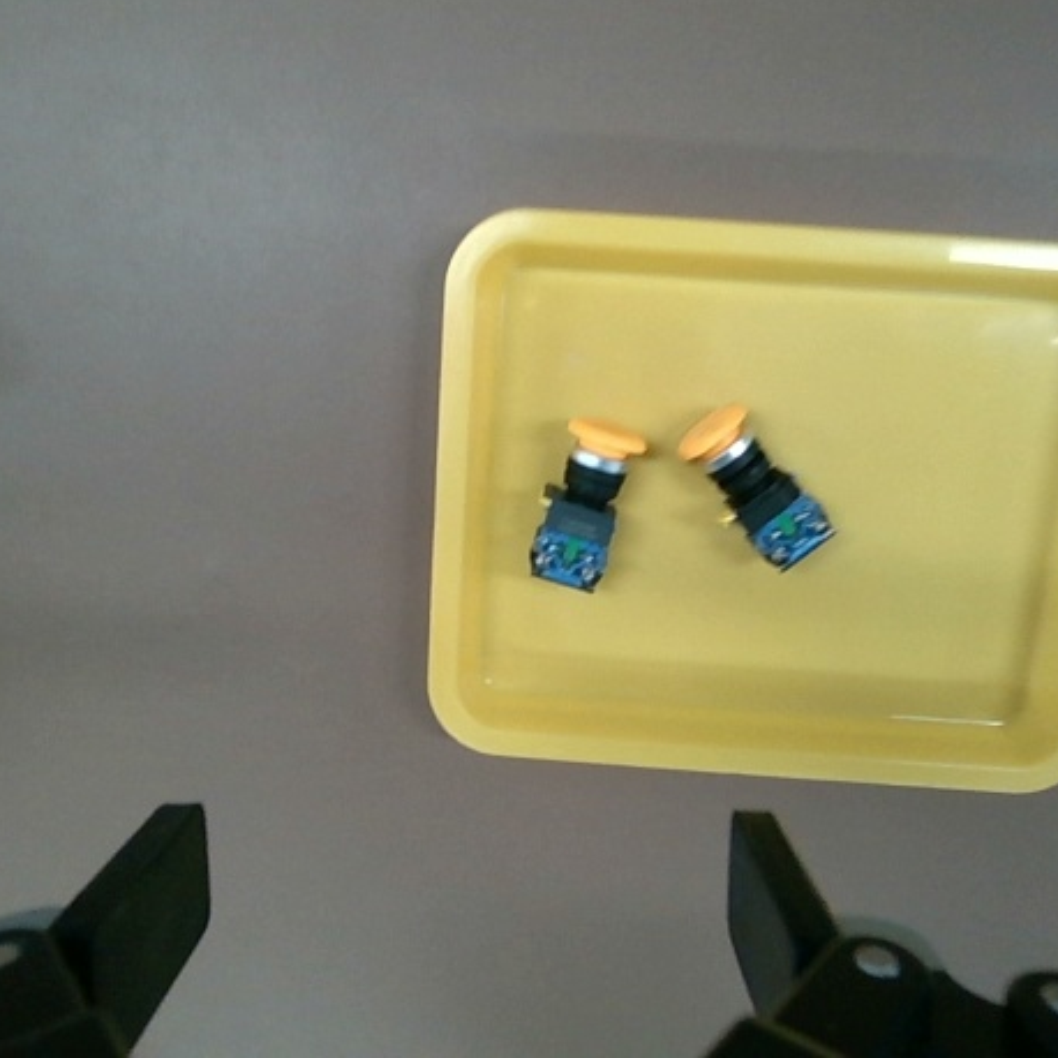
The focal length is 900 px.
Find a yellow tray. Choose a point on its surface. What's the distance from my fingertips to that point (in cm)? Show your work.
Where the fingertips would meet: at (478, 832), depth: about 16.4 cm
Yellow tray: at (959, 389), depth: about 43.3 cm
Ahead = object depth - fingertip depth = 43.3 - 16.4 = 26.9 cm
Right of the fingertips: about 21.6 cm
Down from the fingertips: about -11.7 cm
Straight-line distance = sqrt(ahead^2 + right^2 + down^2) = sqrt(26.9^2 + 21.6^2 + (-11.7)^2) = 36.4 cm
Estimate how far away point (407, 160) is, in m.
0.427
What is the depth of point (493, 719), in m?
0.450
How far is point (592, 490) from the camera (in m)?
0.420
